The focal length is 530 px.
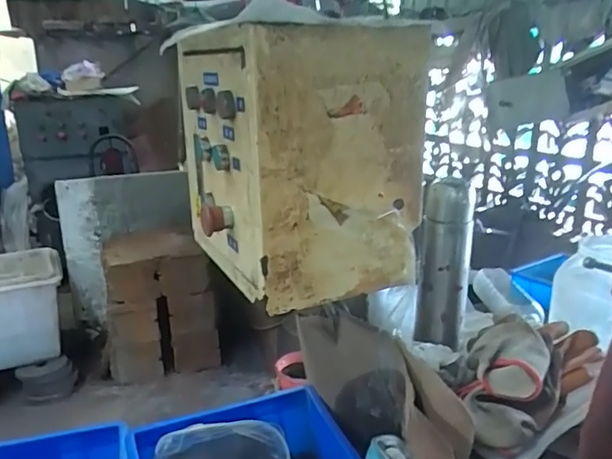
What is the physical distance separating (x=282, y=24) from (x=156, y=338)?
6.252ft

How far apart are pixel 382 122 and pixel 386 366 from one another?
31.7 cm

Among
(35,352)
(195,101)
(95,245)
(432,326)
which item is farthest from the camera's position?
(95,245)

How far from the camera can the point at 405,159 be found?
587 millimetres

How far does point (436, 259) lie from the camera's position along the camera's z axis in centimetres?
70.8

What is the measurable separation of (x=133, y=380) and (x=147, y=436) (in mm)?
1560

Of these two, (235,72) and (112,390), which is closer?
(235,72)

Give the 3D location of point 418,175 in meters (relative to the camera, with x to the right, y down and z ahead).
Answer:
(0.129, -0.062, 0.601)

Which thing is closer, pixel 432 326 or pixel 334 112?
pixel 334 112

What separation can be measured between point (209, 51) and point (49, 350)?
1892 millimetres

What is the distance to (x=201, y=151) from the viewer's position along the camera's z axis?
0.669 meters

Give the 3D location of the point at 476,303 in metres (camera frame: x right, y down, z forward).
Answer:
(0.323, 0.140, 0.996)

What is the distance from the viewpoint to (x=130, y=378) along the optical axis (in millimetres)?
2255

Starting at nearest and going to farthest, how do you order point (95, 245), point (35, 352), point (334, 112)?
point (334, 112)
point (35, 352)
point (95, 245)

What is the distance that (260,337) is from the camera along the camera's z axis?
2306 millimetres

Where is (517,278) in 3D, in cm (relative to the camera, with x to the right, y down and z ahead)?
(38.9, 9.0, 96.8)

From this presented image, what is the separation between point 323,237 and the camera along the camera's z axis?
568 mm

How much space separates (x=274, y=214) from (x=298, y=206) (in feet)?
0.094

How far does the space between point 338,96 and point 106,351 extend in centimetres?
207.5

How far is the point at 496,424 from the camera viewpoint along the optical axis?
548 mm

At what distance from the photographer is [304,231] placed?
0.555m

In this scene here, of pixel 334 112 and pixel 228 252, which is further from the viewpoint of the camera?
pixel 228 252

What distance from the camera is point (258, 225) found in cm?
53.8
